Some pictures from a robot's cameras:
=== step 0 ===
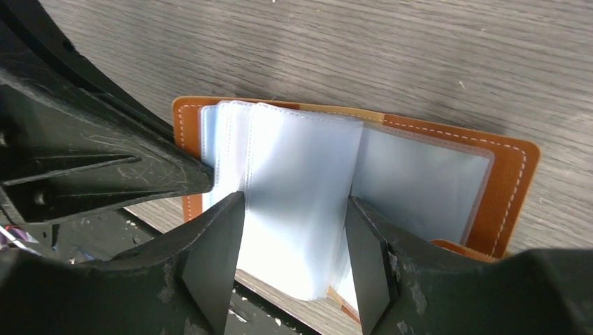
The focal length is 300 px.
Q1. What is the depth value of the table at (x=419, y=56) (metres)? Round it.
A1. 0.13 m

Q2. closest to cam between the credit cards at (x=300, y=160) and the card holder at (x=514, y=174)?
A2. the card holder

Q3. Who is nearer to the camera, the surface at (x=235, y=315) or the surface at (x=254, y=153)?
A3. the surface at (x=254, y=153)

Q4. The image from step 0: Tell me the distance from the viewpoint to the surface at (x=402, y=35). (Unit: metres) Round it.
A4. 0.13 m

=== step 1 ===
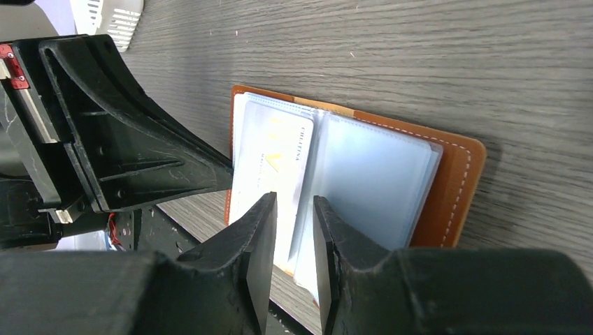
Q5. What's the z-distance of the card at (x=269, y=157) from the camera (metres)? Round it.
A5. 0.17 m

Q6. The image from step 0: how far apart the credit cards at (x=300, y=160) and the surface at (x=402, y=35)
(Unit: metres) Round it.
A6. 0.07 m

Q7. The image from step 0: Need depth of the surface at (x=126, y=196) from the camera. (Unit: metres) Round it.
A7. 0.14 m

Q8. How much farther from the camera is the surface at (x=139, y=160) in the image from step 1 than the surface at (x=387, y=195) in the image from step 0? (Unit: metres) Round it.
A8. 0.05 m

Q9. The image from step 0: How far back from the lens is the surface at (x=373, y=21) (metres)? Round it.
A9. 0.13 m

